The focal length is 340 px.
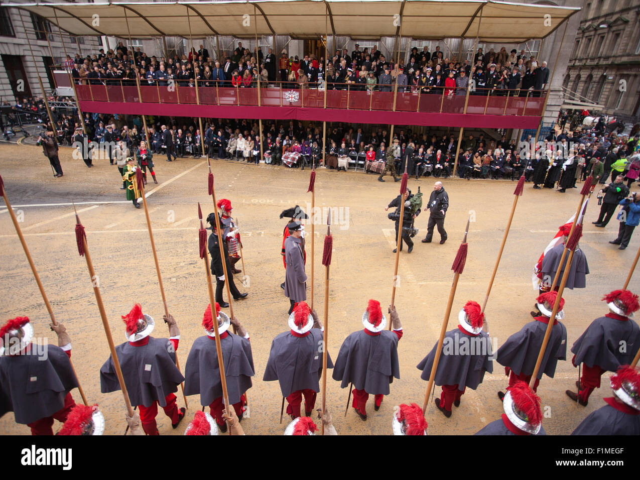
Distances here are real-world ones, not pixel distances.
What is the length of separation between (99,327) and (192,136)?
14.4 m

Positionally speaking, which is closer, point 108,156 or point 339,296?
point 339,296

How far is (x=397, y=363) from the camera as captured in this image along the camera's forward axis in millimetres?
4197

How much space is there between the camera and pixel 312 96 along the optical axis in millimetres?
16550

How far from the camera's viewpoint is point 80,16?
58.1 ft

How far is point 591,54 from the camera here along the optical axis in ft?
146

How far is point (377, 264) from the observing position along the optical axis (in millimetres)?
8475

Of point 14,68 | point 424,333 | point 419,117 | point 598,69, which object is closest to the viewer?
point 424,333

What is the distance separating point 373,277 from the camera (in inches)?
310

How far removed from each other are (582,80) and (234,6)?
51831mm

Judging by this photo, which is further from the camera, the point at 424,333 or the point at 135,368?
the point at 424,333

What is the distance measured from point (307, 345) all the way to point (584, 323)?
18.9 ft

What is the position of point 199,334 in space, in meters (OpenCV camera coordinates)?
(-2.11, 1.65, 5.94)

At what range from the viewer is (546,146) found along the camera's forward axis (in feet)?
52.6

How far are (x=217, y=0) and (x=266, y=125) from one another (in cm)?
712

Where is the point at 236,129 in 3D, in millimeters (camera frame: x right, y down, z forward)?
(-4574, -6048, 18641)

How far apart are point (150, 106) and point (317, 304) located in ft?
54.1

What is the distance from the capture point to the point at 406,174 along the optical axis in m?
4.41

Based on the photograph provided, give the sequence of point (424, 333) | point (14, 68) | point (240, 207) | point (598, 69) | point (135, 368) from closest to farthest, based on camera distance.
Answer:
point (135, 368) < point (424, 333) < point (240, 207) < point (14, 68) < point (598, 69)

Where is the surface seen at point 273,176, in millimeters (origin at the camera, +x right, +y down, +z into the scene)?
(-2124, -2920, 15609)

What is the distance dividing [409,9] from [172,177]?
12.4 metres

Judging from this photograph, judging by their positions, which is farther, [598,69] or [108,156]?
[598,69]

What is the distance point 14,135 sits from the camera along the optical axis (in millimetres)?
21034
